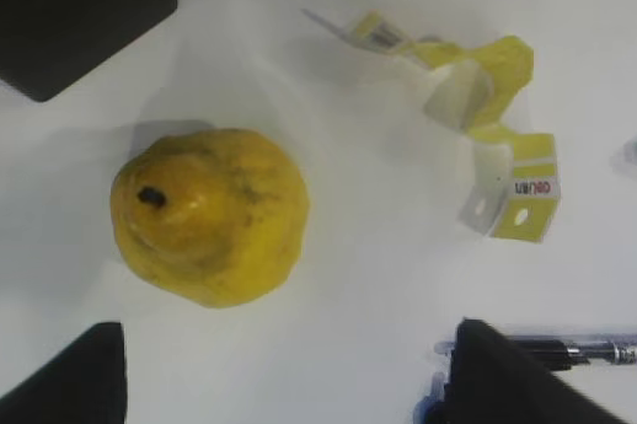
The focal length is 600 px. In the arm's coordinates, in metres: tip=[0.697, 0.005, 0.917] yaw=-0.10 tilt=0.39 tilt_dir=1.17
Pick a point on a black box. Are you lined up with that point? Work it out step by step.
Black box: pixel (38, 4)
Going straight down, the gripper lands at: (253, 295)
Offset right in the picture ≈ -0.065 m
Offset up in the picture ≈ 0.088 m
Picture right, in the arm's axes = (cos(yaw), sin(yaw)) = (cos(-0.10), sin(-0.10)) = (0.995, -0.100)
Picture up, in the arm's axes = (-sin(yaw), cos(yaw)) = (0.100, 0.995)
Move = offset right × picture right + offset up × picture up = -0.065 × (0.995, -0.100) + 0.088 × (0.100, 0.995) = (-0.056, 0.094) m
Target = tip + move = (0.697, 0.005) + (-0.056, 0.094) = (0.641, 0.099) m
Distance to move = √((-0.056)² + 0.094²) = 0.109 m
Lined up (within 0.02 m)? 0.109 ≥ 0.02, so no
